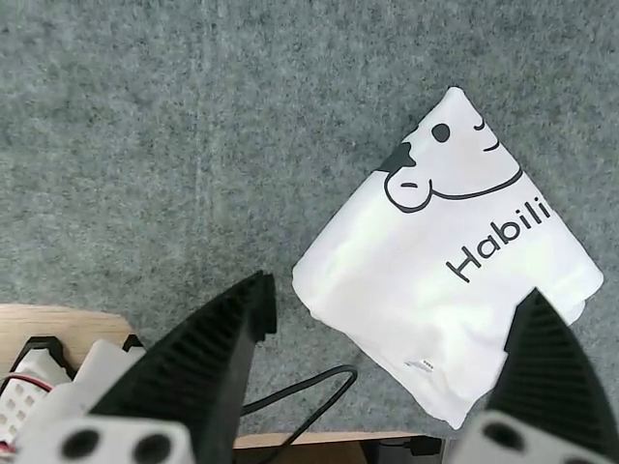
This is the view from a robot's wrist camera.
Question: Out of the point at (414, 423) and the point at (220, 232), which is closer in?
Options: the point at (220, 232) | the point at (414, 423)
Answer: the point at (220, 232)

Question: Estimate how far from the lens the point at (456, 164) is.
Options: 132mm | 245mm
Answer: 245mm

Question: Taking the point at (34, 34) as the reference, how far behind it is the point at (460, 379) in depth?
Options: 105mm | 62mm
Answer: 62mm

Question: What is the depth value of the point at (464, 301)?
Options: 150mm | 272mm | 83mm
Answer: 272mm

